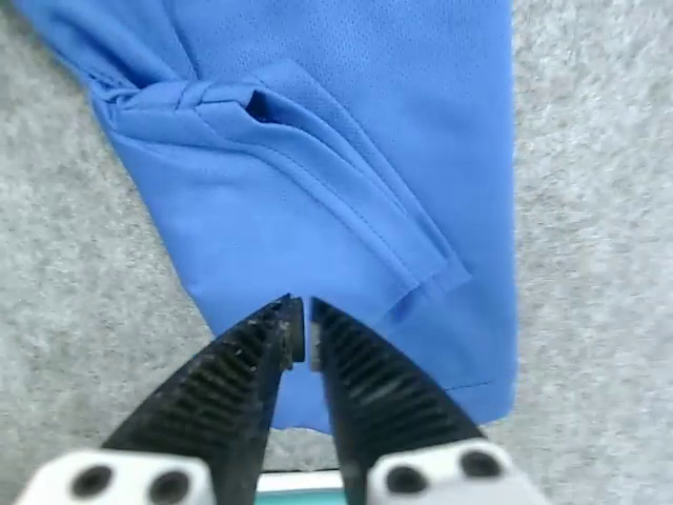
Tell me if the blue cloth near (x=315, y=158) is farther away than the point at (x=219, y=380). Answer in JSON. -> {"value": true}
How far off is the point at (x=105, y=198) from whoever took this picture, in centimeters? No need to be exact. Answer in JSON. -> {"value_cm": 18}
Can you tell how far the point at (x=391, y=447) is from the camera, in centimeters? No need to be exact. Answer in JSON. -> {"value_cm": 8}
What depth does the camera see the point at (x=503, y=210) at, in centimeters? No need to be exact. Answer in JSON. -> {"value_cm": 18}
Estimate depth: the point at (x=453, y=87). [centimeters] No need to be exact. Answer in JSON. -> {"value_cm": 16}
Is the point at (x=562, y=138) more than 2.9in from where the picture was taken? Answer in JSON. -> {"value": true}
